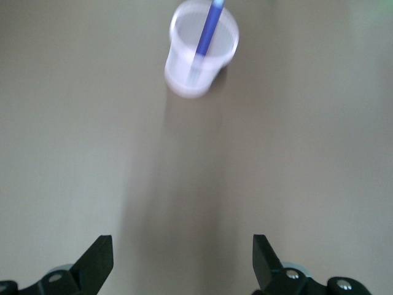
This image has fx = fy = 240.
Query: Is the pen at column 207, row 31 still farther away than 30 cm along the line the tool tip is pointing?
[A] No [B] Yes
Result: A
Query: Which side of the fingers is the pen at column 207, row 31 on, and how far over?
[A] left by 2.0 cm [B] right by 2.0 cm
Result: B
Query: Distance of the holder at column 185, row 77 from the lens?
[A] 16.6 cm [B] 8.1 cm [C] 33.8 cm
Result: C
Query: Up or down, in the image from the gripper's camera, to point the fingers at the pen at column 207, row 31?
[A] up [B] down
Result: A
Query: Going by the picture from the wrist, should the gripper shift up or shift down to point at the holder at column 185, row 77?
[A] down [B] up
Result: B
